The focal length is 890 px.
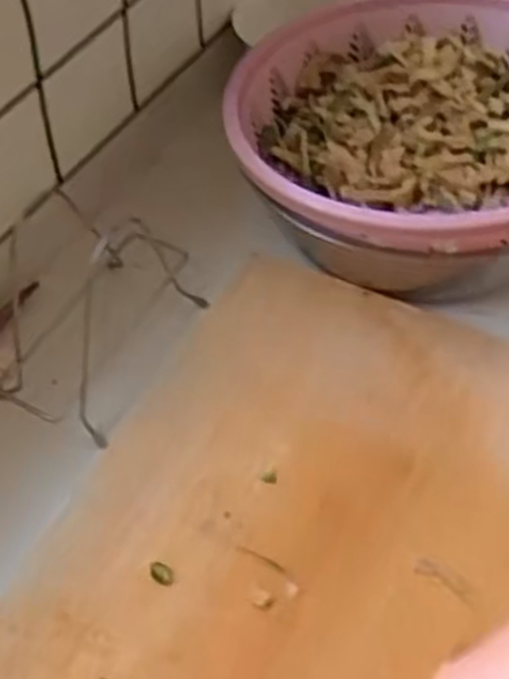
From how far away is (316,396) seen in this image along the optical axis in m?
0.581

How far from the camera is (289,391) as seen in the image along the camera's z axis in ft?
1.909

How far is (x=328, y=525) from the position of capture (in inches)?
20.79

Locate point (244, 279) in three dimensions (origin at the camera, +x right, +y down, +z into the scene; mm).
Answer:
(-8, -44, 637)

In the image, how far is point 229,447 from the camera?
0.561 m

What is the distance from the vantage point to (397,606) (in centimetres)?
49.4

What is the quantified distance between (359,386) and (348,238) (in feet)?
0.317

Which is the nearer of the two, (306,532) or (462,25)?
(306,532)

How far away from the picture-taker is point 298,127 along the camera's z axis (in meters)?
0.693

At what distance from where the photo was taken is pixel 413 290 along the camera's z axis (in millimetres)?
617

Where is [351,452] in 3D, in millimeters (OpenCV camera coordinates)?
(59, 69, 558)

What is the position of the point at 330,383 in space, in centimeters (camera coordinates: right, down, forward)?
(5.0, 2.8, 58.7)

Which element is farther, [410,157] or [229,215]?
[229,215]

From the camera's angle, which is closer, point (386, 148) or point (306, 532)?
point (306, 532)

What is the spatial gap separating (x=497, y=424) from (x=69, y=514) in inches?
10.71

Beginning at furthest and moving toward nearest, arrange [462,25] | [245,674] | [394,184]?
[462,25] > [394,184] > [245,674]

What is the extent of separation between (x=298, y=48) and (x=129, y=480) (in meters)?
0.367

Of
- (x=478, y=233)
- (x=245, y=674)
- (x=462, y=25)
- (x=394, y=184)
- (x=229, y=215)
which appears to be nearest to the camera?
(x=245, y=674)

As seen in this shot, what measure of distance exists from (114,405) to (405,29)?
394 millimetres

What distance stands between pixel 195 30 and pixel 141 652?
0.495m

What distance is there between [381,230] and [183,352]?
6.42 inches

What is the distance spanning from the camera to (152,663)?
48.2 centimetres

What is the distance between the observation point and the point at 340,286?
2.076 ft
